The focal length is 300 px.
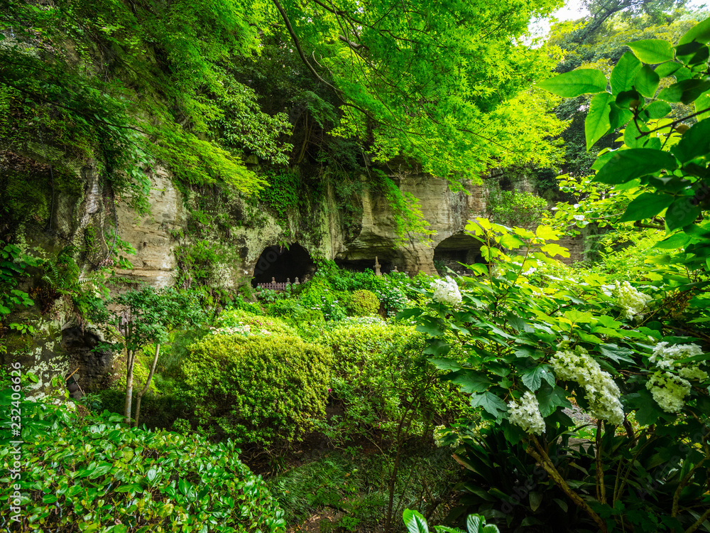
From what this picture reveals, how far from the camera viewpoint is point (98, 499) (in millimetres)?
1302

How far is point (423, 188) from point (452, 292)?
11024 mm

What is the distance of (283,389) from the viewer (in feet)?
10.6

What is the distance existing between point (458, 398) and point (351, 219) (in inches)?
320

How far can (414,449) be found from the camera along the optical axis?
127 inches

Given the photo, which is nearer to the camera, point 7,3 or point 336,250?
point 7,3

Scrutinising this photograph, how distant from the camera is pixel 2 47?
2.50m

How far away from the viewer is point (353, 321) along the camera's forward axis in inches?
236

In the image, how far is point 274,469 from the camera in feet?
10.4

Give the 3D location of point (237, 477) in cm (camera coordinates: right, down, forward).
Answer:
(-77, 139, 195)

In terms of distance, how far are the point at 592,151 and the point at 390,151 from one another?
1085 centimetres

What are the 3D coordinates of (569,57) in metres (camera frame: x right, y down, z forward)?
(9.23, -8.96, 12.73)

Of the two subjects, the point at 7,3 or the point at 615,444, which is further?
the point at 7,3

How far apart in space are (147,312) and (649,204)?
12.7 feet

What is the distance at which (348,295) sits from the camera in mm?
8383

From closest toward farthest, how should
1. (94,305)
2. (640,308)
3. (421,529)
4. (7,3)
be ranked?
(421,529) < (640,308) < (7,3) < (94,305)

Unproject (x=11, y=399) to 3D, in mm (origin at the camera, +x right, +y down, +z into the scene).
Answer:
(-1704, 657, 1470)

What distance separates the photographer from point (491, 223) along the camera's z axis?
139 cm

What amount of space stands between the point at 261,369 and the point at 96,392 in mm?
2261

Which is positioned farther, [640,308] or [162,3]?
[162,3]

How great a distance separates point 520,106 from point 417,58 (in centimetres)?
316

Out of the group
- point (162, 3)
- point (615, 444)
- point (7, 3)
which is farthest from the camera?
point (162, 3)

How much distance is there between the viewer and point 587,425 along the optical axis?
5.94 ft
